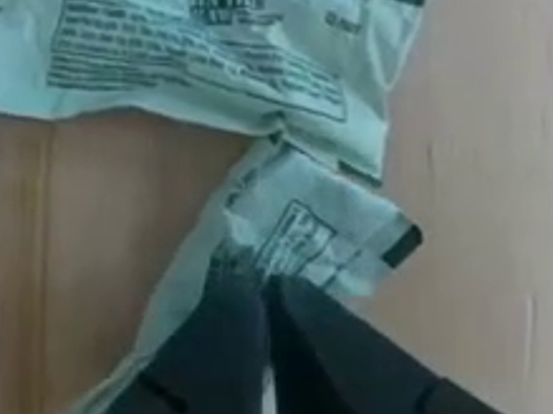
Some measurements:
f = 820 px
### Which is closer: the spot at column 34, row 34, the spot at column 534, row 94?
The spot at column 34, row 34.

### Checking: how far is the spot at column 185, row 205 from my camera right now, in centimetres? No need to be exact. Spell it out.
Eleven centimetres.

### Has the spot at column 18, row 165 got more than 6.7 centimetres of space between it and the camera? (Y/N)
Y.

### Now find how far the spot at column 29, row 195 is from the spot at column 34, row 34. I need it in centimetres. No need to be exact. Spell it out.
Two centimetres.

